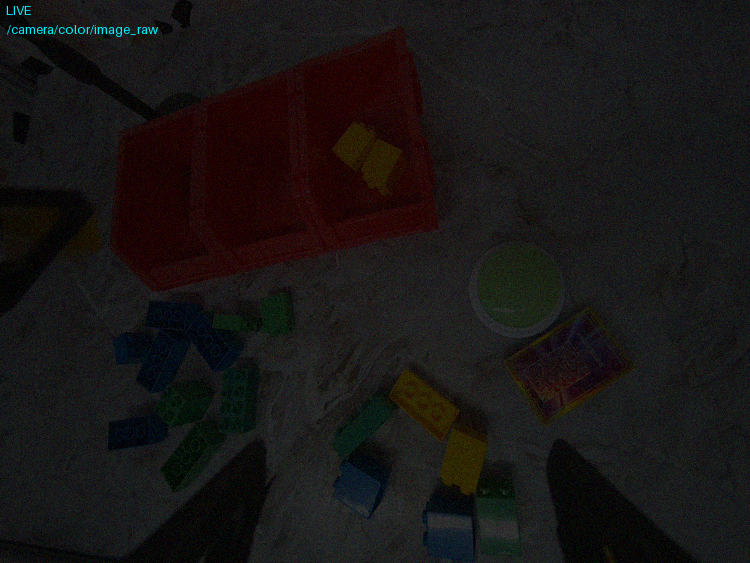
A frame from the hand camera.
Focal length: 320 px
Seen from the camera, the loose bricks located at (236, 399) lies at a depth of 0.35 m.
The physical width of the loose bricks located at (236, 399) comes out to 0.04 m.
